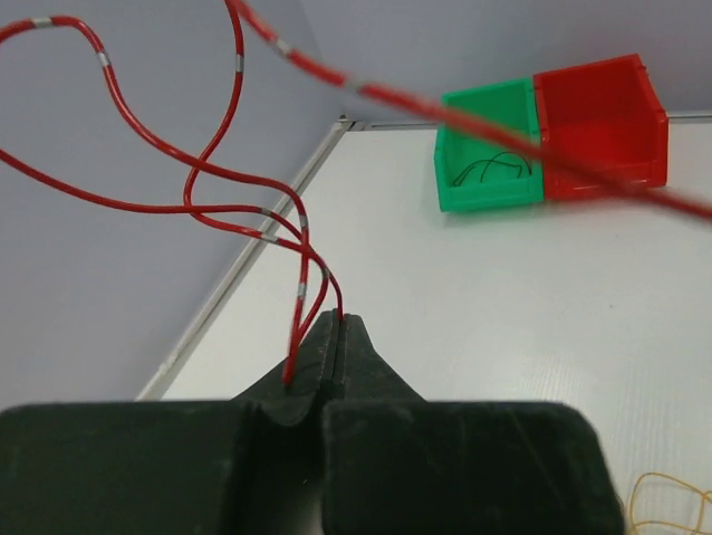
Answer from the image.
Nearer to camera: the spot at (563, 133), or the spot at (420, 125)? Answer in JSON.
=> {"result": "spot at (563, 133)"}
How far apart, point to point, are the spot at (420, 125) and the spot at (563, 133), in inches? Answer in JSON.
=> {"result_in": 9.7}
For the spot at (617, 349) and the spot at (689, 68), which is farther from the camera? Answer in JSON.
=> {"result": "spot at (689, 68)"}
